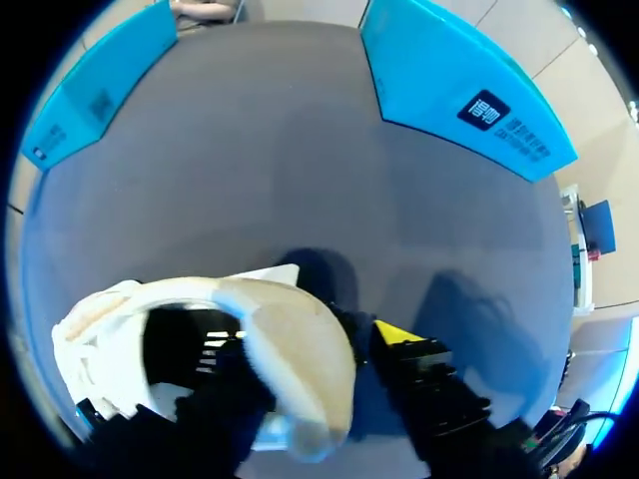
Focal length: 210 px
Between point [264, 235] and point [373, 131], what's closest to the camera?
point [264, 235]

